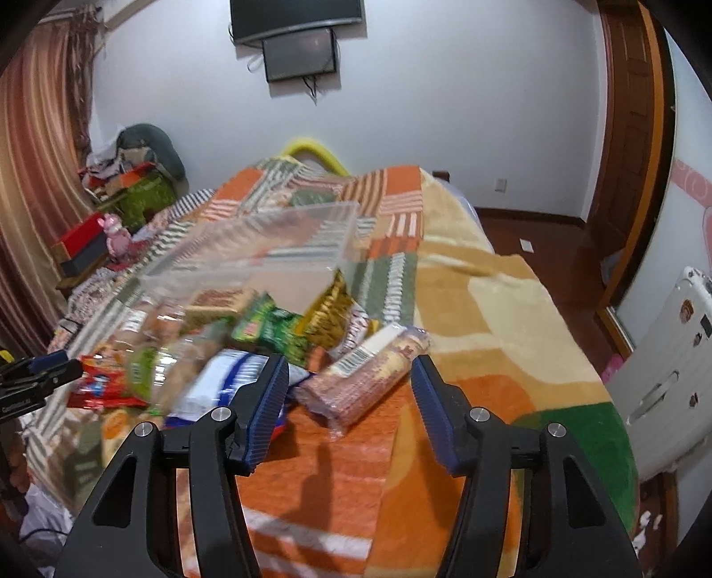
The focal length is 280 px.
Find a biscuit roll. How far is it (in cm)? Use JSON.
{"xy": [364, 377], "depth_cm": 18.7}
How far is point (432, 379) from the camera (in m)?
0.094
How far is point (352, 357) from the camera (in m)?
0.203
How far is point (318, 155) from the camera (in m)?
1.485
